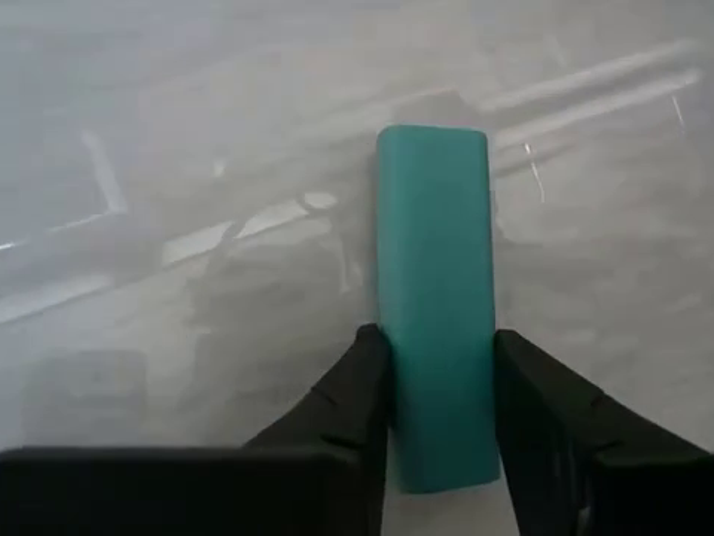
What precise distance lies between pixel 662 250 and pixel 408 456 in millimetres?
88

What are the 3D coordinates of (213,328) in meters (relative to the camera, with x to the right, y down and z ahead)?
(-0.030, 0.013, 0.102)

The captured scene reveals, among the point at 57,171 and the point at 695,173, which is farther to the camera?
the point at 695,173

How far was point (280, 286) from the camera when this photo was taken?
0.10m

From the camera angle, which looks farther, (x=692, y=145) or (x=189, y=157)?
(x=692, y=145)

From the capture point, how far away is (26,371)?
0.10 m

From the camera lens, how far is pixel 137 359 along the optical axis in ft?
0.33

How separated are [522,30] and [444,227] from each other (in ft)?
0.20

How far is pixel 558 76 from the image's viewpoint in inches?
4.73

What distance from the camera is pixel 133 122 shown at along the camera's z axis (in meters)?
0.10

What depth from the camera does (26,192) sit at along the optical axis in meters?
0.10

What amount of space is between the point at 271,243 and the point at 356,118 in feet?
0.11

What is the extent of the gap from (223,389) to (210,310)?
0.02 metres

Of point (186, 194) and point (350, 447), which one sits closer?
point (350, 447)

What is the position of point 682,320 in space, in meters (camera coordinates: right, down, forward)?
(0.086, 0.014, 0.123)

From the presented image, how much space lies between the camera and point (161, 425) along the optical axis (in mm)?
99

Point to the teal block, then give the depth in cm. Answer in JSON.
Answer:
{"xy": [432, 298], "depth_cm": 9.4}

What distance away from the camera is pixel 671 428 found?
12.0 cm
